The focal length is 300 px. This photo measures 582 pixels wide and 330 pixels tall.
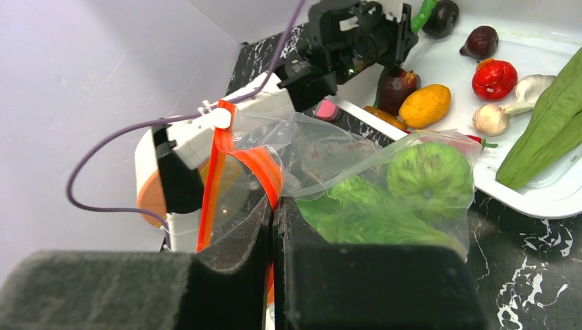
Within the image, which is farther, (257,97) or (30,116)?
(30,116)

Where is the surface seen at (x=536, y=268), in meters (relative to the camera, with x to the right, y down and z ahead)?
(0.314, 0.129, 0.377)

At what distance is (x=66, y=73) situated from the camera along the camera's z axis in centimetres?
72.8

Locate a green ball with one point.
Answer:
(428, 175)

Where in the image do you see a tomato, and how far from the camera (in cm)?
(494,77), 44.7 cm

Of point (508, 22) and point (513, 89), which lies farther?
point (508, 22)

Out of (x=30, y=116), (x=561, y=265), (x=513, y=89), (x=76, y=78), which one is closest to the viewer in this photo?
(x=561, y=265)

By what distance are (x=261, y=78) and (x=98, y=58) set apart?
0.596m

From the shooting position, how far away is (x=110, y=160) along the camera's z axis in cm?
81.2

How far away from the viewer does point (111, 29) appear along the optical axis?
2.619ft

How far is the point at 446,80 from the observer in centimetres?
53.9

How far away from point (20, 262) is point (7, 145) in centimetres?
26.9

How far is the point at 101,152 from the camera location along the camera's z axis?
31.28 inches

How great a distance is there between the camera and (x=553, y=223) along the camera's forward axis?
15.06 inches

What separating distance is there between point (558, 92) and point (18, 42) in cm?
101.5

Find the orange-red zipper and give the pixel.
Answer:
[208, 179]

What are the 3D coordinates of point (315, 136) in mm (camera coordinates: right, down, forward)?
(17, -22, 206)

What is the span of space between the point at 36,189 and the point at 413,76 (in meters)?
0.864

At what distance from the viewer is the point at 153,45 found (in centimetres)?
88.4

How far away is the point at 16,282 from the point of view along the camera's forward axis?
3.1 centimetres
